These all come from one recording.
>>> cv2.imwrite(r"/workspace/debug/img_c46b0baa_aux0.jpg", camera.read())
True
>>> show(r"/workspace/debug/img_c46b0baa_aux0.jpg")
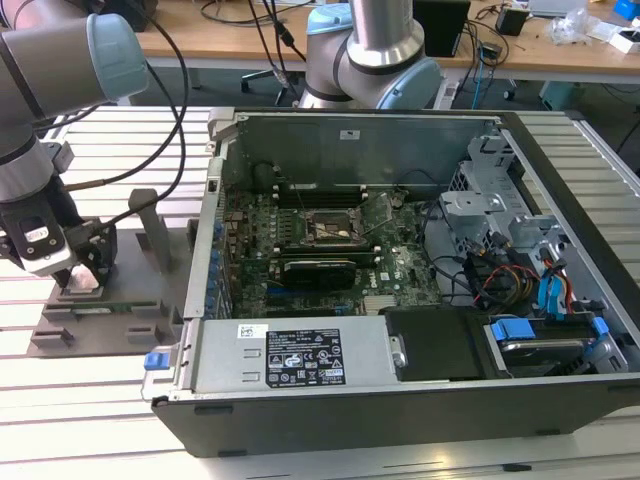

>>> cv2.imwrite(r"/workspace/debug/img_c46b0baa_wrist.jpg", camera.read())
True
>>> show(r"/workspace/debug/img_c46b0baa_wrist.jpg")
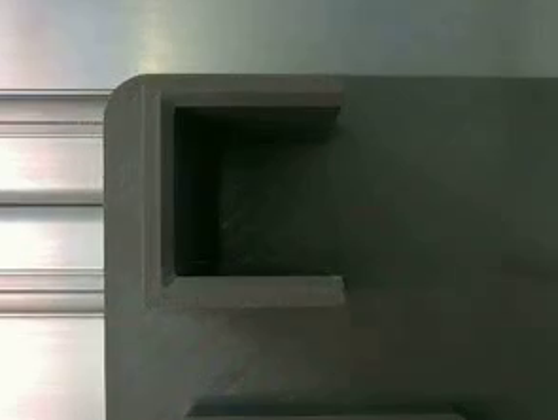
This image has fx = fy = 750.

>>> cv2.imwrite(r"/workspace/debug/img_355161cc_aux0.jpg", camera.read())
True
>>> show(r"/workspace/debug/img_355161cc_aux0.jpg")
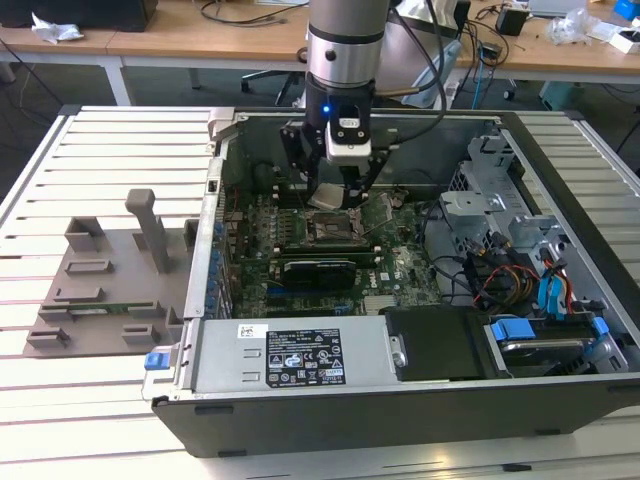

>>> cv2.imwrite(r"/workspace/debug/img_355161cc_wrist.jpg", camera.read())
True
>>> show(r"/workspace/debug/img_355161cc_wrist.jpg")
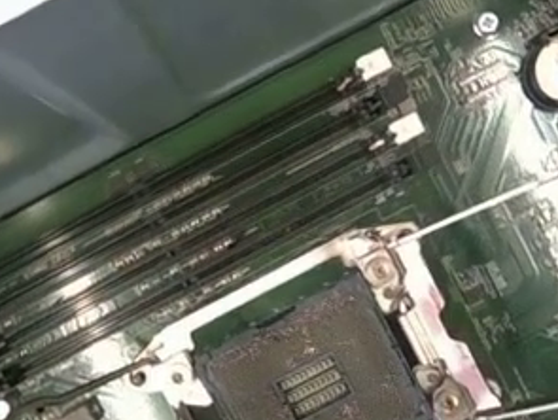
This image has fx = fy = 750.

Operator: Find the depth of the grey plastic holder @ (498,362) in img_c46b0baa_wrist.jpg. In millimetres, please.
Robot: around 160 mm
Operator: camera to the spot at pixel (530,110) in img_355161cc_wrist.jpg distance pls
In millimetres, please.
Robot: around 234 mm
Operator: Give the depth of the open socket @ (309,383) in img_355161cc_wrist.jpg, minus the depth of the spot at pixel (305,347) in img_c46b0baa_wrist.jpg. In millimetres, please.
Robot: 70 mm
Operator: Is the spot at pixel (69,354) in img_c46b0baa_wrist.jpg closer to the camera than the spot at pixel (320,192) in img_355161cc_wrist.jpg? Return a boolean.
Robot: true
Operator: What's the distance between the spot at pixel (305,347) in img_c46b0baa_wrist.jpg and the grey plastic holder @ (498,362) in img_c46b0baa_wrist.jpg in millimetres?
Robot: around 42 mm
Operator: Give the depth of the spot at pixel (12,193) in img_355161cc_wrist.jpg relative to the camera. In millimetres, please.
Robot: around 222 mm
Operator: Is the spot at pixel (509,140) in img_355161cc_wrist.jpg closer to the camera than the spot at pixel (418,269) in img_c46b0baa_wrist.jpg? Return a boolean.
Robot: false
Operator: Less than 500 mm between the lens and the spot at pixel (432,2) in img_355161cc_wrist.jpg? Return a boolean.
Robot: true
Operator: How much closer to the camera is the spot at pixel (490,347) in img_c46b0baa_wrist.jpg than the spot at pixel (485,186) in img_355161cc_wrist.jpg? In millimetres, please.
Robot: 73 mm
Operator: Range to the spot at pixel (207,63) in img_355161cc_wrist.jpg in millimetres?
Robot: around 189 mm
